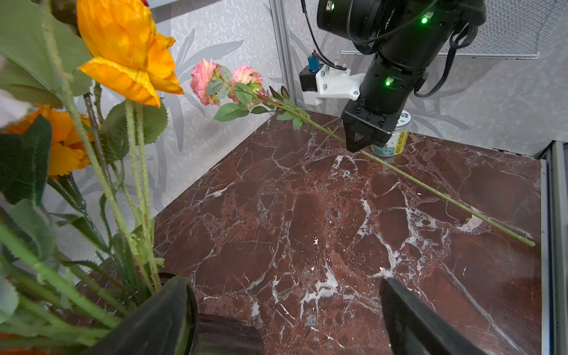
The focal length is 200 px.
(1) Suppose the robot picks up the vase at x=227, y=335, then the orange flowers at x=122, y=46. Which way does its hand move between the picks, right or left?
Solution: left
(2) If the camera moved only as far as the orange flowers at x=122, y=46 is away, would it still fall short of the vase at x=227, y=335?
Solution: yes
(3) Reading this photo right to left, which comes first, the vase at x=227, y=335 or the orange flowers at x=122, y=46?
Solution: the vase
